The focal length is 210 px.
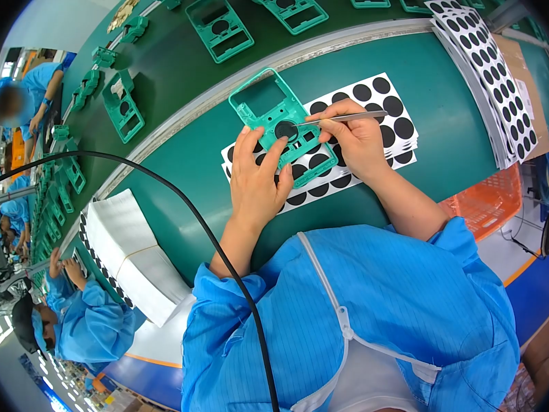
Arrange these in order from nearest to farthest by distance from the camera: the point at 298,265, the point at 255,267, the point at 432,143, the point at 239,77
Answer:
the point at 298,265 → the point at 432,143 → the point at 239,77 → the point at 255,267

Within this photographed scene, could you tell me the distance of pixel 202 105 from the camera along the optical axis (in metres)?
0.339

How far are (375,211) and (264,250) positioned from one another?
0.659 ft

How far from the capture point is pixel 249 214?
307 millimetres

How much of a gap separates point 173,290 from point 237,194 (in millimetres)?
232

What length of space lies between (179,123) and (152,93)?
131 millimetres

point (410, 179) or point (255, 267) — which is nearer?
point (410, 179)

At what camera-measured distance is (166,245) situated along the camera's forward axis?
426 mm

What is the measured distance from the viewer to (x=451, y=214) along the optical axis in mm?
563

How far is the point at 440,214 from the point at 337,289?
192mm

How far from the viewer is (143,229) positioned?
0.400 meters

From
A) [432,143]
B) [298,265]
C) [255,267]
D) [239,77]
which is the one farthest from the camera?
[255,267]

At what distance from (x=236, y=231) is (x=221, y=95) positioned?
9.28 inches

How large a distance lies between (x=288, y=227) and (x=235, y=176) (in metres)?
0.124

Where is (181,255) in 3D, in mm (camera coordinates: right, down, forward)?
(-207, 108, 428)

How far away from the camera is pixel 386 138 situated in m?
0.277

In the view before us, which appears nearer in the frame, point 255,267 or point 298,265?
point 298,265

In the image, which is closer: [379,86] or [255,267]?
[379,86]

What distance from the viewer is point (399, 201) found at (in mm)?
248

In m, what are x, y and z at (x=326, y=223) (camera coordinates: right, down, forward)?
(0.085, 0.028, 0.340)

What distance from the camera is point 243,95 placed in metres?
0.316

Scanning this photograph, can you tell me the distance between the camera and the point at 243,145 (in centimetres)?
27.1

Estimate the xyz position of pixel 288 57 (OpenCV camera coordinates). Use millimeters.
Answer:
(23, -248, 291)
